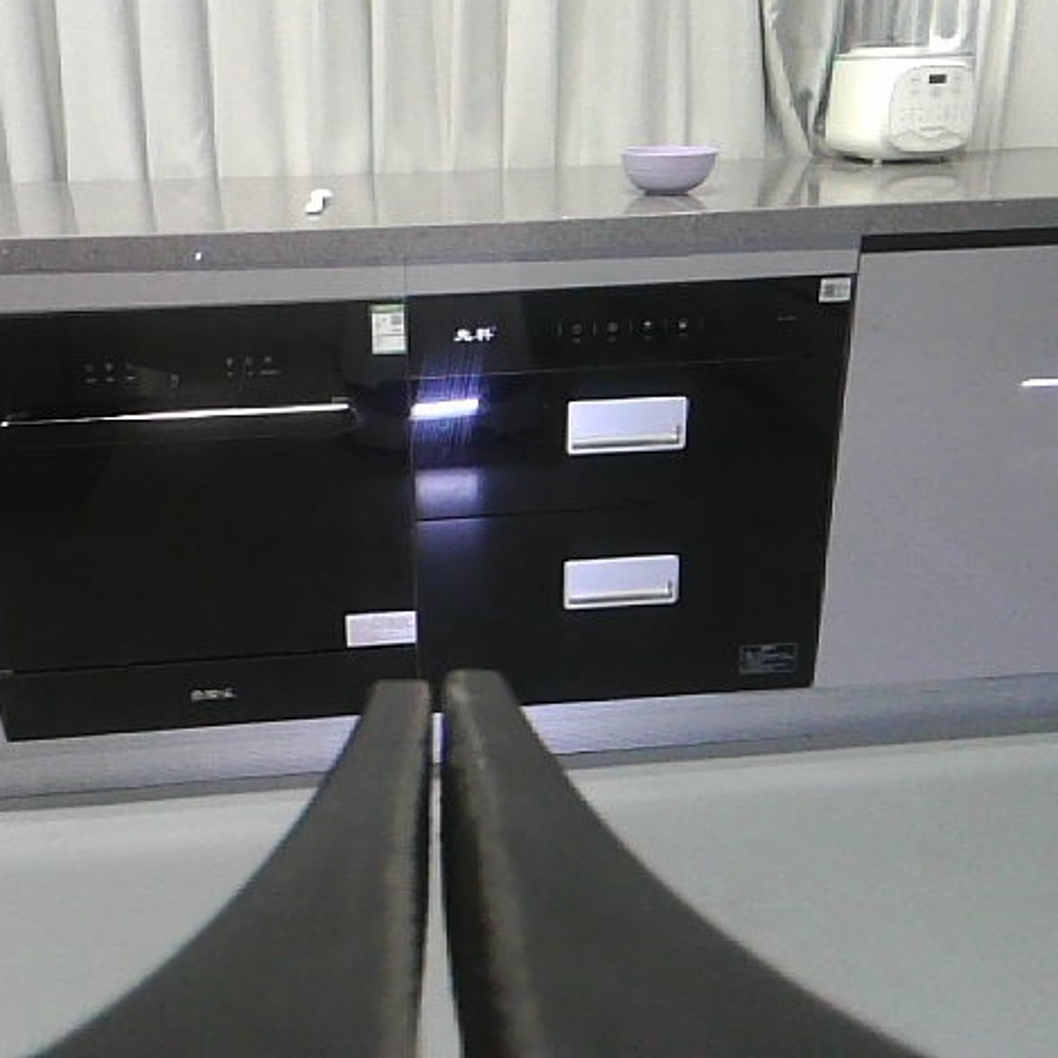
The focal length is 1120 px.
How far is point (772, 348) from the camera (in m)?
1.496
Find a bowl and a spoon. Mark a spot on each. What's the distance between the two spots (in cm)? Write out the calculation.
Bowl: pixel (668, 168), depth ≈ 152.1 cm
Spoon: pixel (319, 199), depth ≈ 156.8 cm
Offset across the image ≈ 47.6 cm
Depth offset = 156.8 − 152.1 = 4.7 cm
Distance = √(offset across the image² + depth offset²) = √(47.6² + 4.7²) = 47.8 cm
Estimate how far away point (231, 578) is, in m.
1.547
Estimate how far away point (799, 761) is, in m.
1.694
